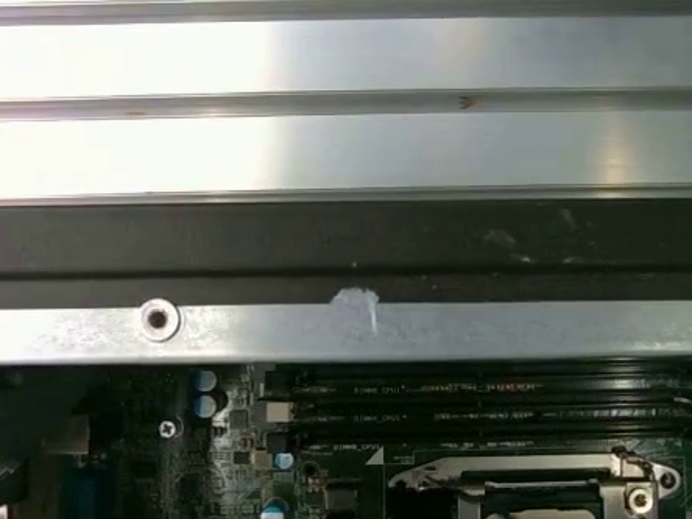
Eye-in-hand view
Question: distance camera point (45, 80)
Answer: Approximately 0.259m.

Question: point (3, 245) vs point (666, 153), which is further away
Answer: Point (666, 153).

Question: Which is farther from the spot the photo was taken from, point (633, 418) or point (619, 309)?
Answer: Point (633, 418).

Question: Given point (554, 80) and point (511, 218), return the one closer to the camera.
Answer: Point (511, 218).

